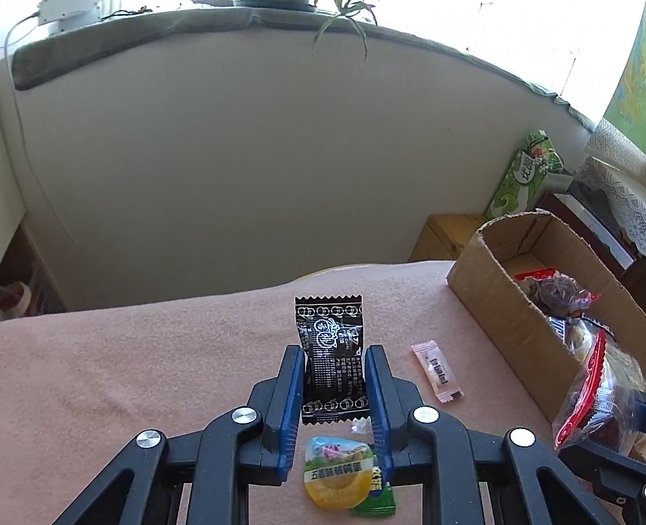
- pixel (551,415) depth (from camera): 17.9 cm
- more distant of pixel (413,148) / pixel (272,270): Pixel (272,270)
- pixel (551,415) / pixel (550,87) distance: 85.8 cm
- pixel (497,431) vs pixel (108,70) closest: Pixel (497,431)
